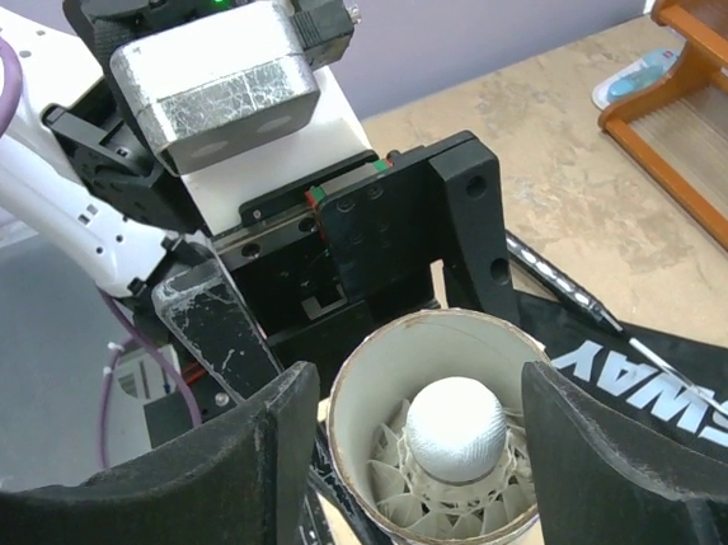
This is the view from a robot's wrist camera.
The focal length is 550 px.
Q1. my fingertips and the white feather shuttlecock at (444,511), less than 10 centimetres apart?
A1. Yes.

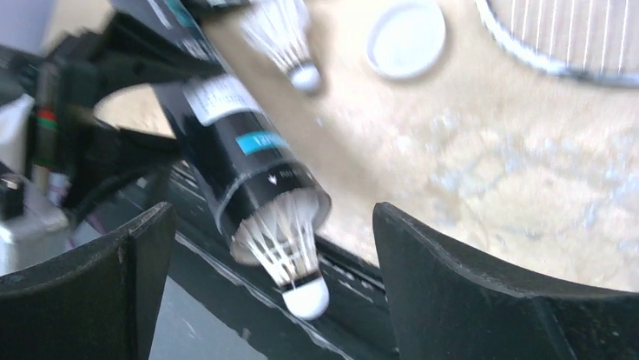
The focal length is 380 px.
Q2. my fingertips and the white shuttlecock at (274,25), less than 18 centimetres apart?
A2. No.

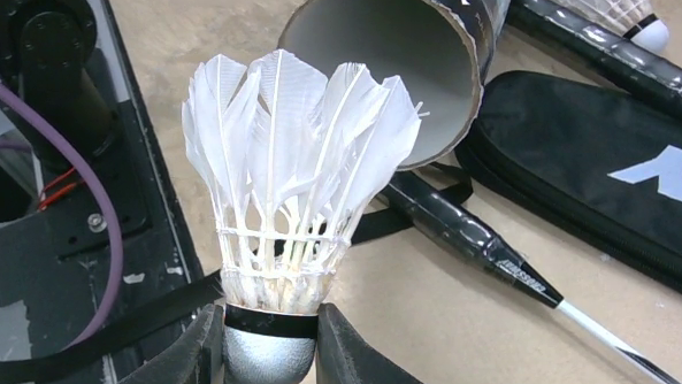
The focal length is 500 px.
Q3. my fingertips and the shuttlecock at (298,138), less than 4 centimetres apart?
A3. No.

